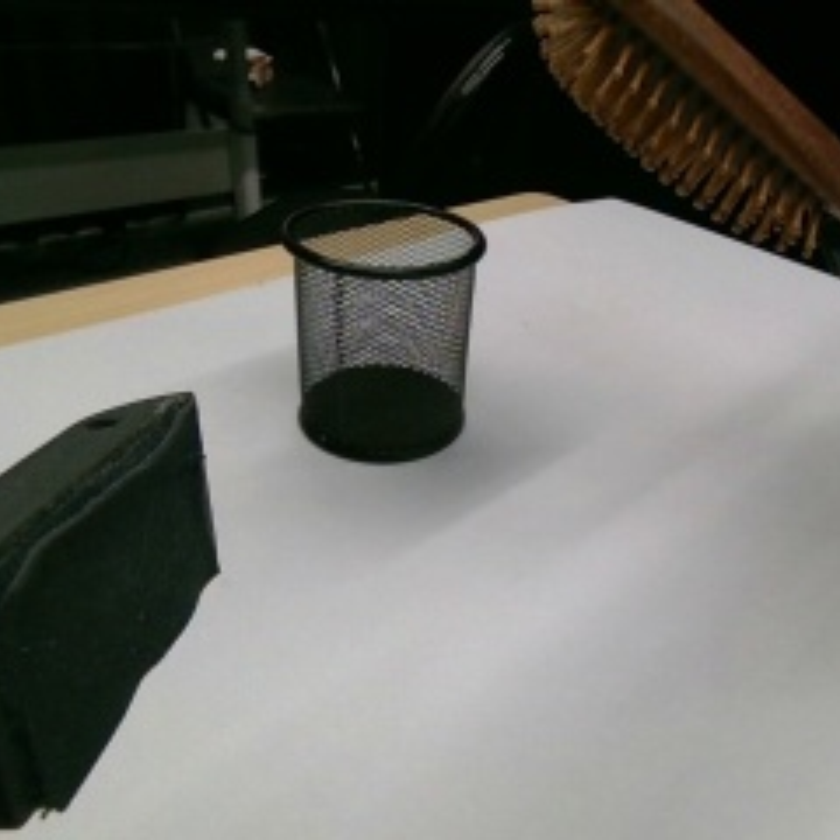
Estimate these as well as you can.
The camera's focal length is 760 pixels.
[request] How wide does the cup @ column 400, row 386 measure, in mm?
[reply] 74 millimeters
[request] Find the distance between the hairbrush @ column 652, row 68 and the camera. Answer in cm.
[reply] 23.2 centimeters
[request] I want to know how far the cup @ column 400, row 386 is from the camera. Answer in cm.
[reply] 34.2 centimeters
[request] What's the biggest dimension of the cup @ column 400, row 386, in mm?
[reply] 128 millimeters
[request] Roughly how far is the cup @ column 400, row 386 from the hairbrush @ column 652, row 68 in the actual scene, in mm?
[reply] 173 millimeters
